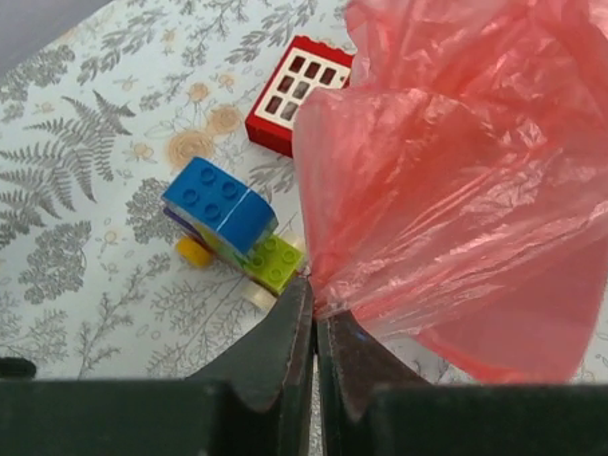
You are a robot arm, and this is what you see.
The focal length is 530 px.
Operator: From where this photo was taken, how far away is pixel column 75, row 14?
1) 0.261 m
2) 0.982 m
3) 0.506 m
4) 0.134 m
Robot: 3) 0.506 m
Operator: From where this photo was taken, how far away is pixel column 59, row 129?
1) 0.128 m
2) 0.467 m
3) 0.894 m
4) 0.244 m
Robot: 2) 0.467 m
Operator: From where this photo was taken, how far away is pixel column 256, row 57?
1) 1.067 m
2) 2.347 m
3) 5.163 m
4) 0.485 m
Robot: 4) 0.485 m
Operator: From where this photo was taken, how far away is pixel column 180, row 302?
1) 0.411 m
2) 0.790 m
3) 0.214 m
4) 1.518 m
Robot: 1) 0.411 m
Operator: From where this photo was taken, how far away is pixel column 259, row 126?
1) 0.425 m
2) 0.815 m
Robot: 1) 0.425 m
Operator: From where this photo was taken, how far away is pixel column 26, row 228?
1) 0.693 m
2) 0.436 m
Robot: 2) 0.436 m
